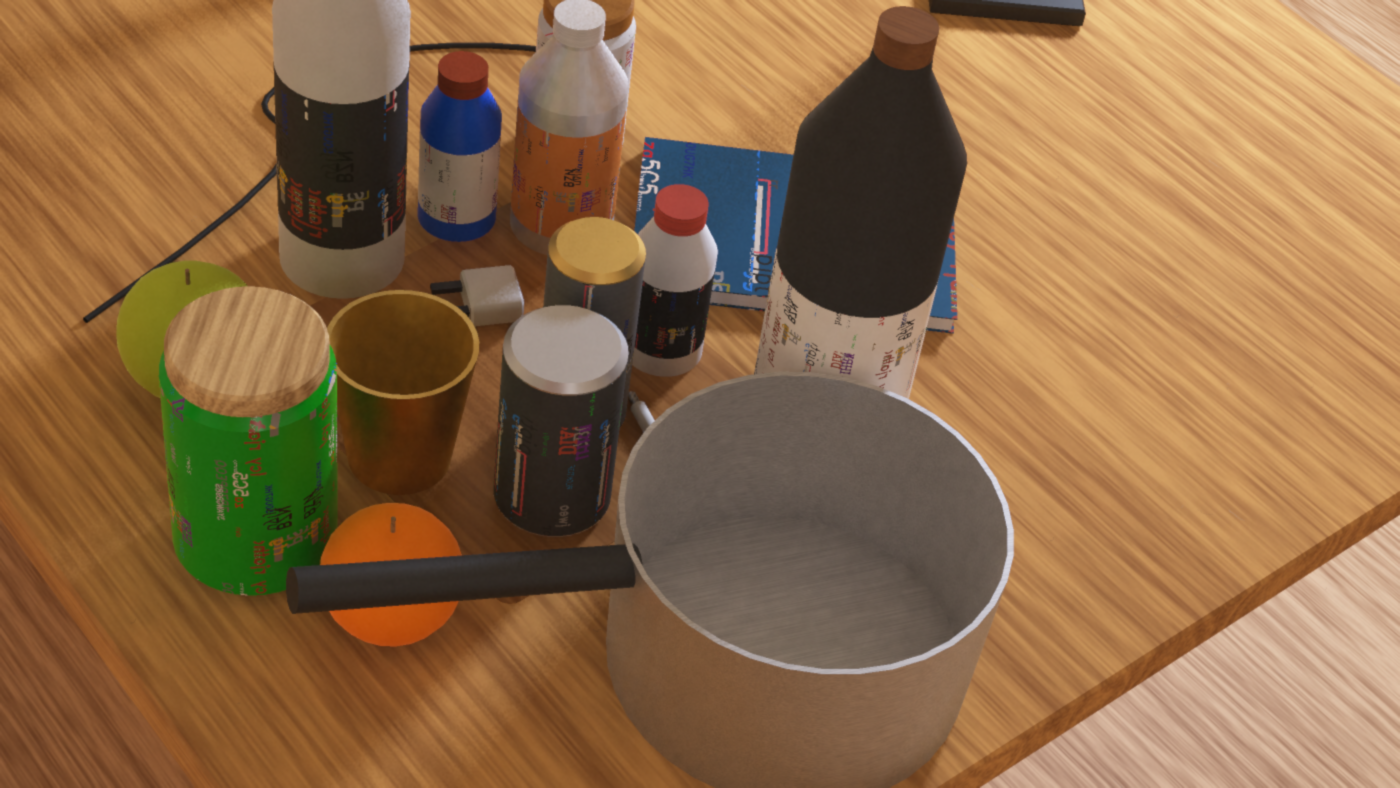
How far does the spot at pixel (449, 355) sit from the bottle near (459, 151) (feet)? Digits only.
0.5
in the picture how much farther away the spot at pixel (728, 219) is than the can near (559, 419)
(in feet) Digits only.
0.8
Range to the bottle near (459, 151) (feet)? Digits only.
4.5
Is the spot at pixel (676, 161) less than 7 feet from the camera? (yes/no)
yes
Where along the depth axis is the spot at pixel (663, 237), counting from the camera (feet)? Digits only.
4.3
